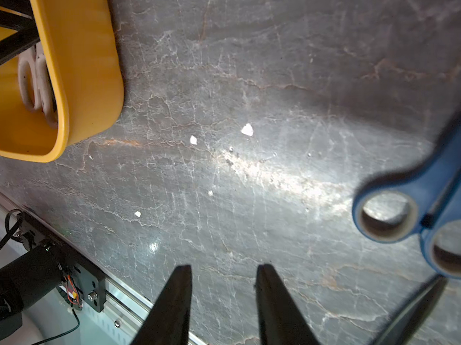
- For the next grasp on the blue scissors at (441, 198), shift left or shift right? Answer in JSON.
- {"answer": "right"}
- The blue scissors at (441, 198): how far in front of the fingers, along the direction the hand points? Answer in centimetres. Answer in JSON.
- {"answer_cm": 3.9}
